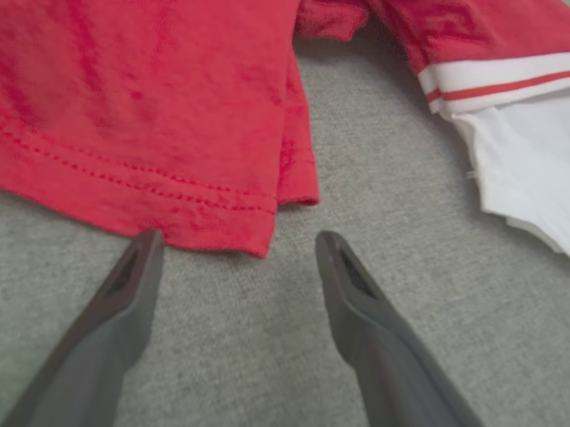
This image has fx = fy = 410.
Camera-to-red hem near (213, 220) range in cm?
Answer: Around 10.3 cm.
Estimate how far from the lens the point at (71, 163) is. In cm, please.
Answer: Around 9.5 cm.
Between the red hem near (213, 220) and the point at (549, 421), what's the distance in cm?
Answer: Around 11.7 cm.
Give me the range from the camera to the point at (256, 174). In cm, please.
Answer: Around 10.9 cm.
Given the point at (77, 249) and the point at (549, 421), return the one closer to the camera.
Answer: The point at (77, 249).
Find the depth of the point at (294, 95). In cm, please.
Answer: Around 13.1 cm.
From where this photo was taken, how far away is the point at (296, 215) in cm?
Answer: Around 12.2 cm.
